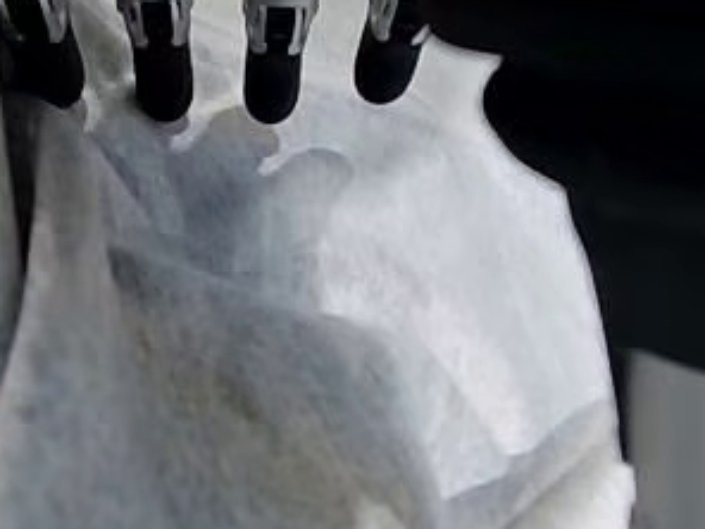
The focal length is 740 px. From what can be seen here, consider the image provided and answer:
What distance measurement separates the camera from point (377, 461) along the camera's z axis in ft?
0.491

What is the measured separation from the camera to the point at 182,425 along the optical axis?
0.131m

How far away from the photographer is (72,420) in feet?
0.365

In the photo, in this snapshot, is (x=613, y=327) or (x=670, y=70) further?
(x=613, y=327)

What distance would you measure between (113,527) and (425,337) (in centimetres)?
10.4

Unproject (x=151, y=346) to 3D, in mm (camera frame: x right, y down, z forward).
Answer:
(-38, 16, 137)

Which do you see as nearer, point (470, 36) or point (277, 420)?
point (470, 36)

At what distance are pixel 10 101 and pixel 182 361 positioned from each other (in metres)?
0.059

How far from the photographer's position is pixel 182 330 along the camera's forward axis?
144mm

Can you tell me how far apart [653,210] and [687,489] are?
0.037m

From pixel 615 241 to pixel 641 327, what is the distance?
1.0cm

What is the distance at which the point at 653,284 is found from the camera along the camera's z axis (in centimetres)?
7.1

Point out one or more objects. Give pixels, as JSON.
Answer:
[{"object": "rumpled cloth", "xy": [201, 473]}]

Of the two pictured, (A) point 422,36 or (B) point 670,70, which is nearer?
(B) point 670,70

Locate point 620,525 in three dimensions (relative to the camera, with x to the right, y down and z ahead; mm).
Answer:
(62, 61, 183)

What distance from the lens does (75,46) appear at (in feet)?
0.459

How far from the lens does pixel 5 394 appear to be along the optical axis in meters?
0.107

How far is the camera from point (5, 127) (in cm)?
13.3
